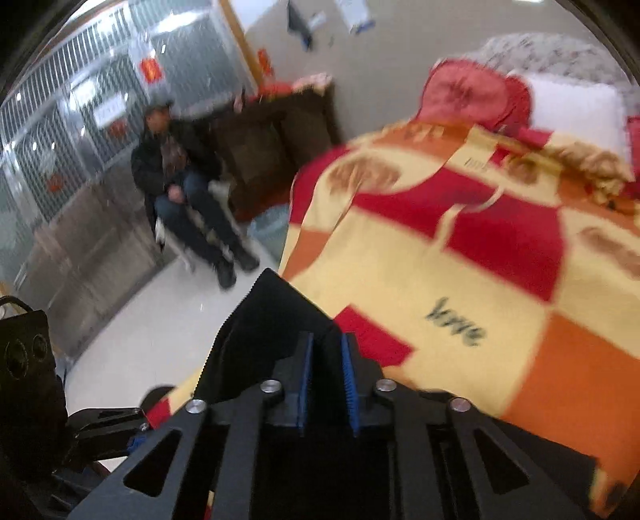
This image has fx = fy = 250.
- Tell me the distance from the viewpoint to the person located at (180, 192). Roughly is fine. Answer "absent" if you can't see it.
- 4 feet
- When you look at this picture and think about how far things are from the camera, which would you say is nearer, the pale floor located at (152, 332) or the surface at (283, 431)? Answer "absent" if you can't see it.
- the surface at (283, 431)
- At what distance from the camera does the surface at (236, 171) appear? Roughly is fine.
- 4 feet
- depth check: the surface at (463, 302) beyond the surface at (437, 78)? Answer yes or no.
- no
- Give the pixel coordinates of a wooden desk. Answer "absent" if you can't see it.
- (272, 147)
